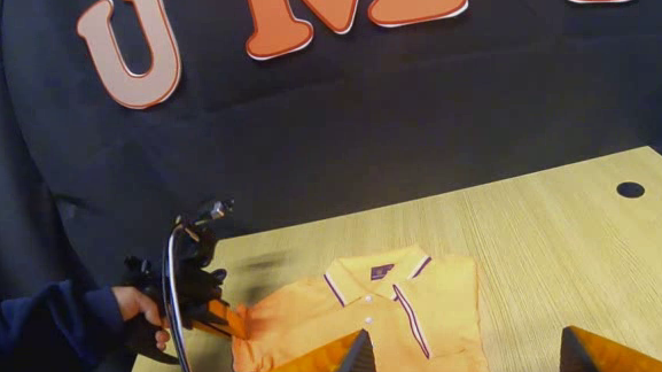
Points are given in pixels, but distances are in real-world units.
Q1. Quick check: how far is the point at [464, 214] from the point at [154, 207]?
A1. approx 65.0 cm

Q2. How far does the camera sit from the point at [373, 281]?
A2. Around 55.6 cm.

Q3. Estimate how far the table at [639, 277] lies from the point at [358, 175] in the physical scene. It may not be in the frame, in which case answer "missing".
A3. I get 51.8 cm.

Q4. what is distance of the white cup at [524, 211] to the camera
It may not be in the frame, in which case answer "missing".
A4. missing

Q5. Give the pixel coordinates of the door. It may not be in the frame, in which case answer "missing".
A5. missing

